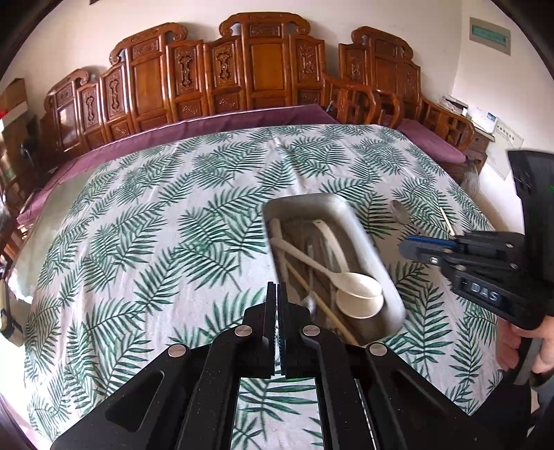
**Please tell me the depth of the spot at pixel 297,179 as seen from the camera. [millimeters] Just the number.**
405

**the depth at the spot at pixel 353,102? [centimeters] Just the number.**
78.6

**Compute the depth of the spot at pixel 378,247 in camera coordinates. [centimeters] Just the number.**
30.1

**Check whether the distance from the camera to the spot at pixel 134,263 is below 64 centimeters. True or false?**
true

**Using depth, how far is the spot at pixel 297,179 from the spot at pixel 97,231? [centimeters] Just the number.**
42.7

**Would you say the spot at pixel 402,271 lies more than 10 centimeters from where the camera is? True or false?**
true

